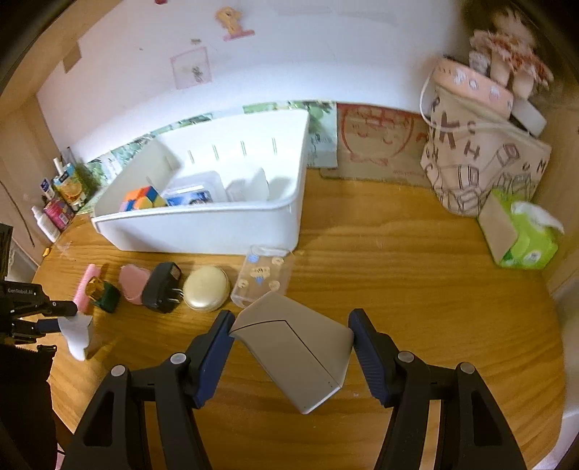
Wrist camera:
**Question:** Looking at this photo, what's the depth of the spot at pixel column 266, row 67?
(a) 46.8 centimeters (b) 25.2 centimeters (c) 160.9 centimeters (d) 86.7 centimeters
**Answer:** b

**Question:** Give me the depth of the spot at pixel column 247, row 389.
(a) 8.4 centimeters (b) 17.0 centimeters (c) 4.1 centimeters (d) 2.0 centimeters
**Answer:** b

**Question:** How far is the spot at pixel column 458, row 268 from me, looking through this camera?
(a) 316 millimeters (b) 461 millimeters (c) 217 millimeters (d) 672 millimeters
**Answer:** c

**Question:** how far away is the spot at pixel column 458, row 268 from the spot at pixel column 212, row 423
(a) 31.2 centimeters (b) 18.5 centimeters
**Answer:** a

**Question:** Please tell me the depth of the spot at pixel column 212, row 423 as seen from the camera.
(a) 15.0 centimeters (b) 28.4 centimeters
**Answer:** a

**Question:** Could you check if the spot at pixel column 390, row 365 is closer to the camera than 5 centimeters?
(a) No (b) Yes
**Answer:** a

